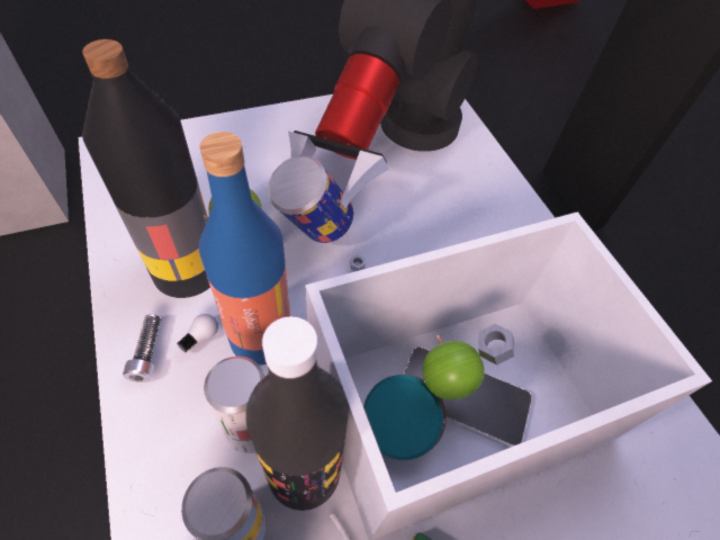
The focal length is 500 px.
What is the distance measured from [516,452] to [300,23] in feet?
7.955

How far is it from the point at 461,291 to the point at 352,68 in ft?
1.007

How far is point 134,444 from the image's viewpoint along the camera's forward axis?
0.526 m

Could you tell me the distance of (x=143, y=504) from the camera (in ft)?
1.622

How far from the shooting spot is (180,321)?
613mm

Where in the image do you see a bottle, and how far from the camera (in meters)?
[297,417], 0.324 meters

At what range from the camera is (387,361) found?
597 mm

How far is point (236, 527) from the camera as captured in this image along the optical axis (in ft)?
1.219

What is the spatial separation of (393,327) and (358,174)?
0.188m

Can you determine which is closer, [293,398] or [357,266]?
[293,398]

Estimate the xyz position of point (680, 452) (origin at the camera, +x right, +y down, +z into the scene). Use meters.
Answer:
(0.360, 0.206, 0.560)

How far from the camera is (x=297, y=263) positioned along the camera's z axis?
674 millimetres

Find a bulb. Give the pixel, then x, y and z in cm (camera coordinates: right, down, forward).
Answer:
[199,331], at (-18.6, 7.1, 57.8)

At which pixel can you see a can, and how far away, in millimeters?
[309,199], 559 millimeters

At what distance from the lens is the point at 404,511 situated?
383 mm

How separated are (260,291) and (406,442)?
0.211 m

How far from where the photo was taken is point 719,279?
164.6cm

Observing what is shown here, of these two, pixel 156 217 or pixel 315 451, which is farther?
pixel 156 217

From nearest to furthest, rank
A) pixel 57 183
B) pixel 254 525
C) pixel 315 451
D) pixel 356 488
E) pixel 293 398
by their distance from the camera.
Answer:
1. pixel 293 398
2. pixel 315 451
3. pixel 254 525
4. pixel 356 488
5. pixel 57 183

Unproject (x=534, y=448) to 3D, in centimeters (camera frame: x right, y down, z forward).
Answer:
(13.4, 13.7, 38.2)
